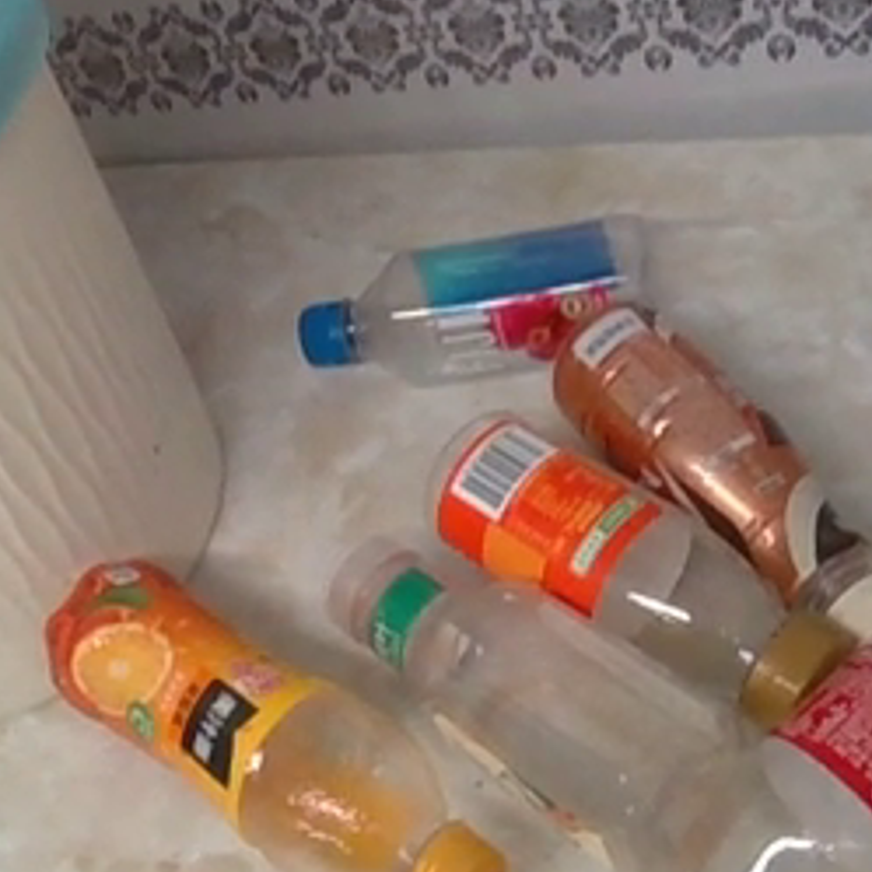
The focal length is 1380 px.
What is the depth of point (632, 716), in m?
0.443
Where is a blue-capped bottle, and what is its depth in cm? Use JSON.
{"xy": [492, 306], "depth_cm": 60.2}
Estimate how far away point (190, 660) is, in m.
0.502
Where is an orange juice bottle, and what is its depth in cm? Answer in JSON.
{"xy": [320, 779], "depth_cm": 45.6}
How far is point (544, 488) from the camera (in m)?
0.499
